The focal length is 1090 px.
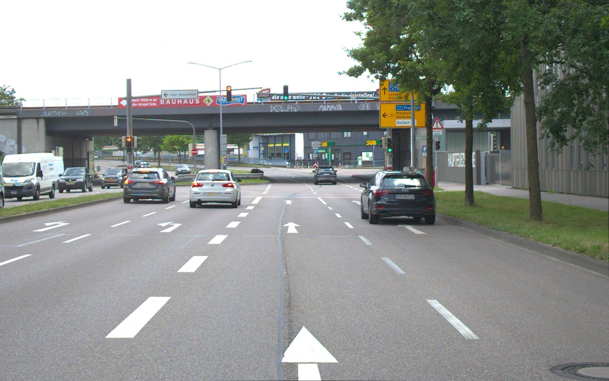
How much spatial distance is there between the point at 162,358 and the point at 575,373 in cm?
321

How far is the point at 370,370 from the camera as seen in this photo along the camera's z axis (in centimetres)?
823

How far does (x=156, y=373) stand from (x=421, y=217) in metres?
20.7

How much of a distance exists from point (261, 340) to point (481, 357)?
1.96 m

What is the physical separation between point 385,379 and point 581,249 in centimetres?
1085

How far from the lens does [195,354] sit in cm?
877

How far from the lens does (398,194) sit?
2800 centimetres

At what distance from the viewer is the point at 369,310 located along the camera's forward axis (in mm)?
11590

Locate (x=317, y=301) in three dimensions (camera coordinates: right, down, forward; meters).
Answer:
(0.17, 1.30, 12.41)

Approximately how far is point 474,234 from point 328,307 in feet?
44.5

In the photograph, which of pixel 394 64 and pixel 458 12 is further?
pixel 394 64

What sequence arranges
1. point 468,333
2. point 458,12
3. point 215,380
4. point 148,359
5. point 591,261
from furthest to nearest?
point 458,12, point 591,261, point 468,333, point 148,359, point 215,380

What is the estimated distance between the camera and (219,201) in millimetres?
40339

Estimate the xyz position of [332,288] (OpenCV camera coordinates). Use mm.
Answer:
(380, 1277, 13781)

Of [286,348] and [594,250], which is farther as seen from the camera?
[594,250]

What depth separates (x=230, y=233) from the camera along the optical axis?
24422mm

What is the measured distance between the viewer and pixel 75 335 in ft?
32.2

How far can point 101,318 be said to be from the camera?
1094 centimetres

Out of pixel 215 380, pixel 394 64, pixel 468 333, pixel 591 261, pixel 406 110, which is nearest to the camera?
pixel 215 380

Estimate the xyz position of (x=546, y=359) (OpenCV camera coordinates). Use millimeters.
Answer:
(1975, 1388, 8795)

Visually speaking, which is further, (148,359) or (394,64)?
(394,64)

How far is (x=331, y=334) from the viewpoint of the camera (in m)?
10.0

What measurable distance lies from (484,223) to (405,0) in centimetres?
583
